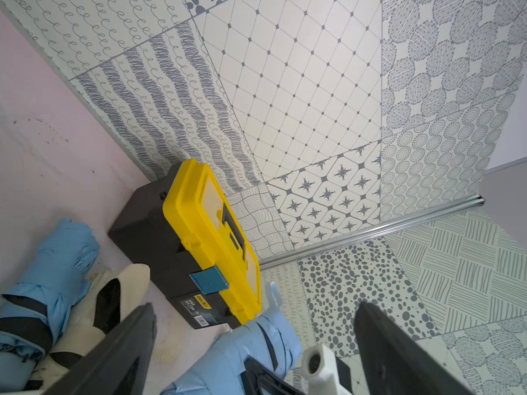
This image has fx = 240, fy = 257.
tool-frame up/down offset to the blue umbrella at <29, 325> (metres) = down: 0.147
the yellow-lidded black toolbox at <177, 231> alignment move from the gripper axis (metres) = left: 0.131; down: 0.158
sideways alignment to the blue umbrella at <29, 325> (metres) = left: 0.236
